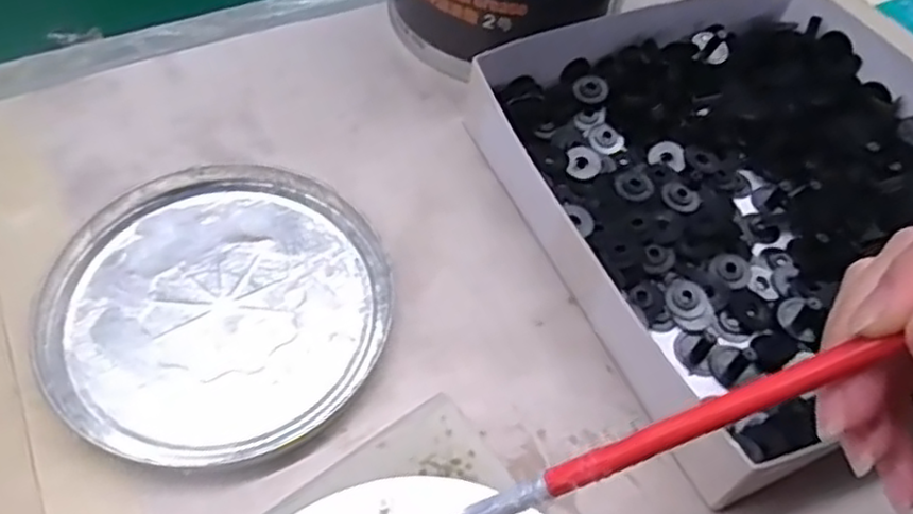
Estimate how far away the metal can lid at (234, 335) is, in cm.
29.1
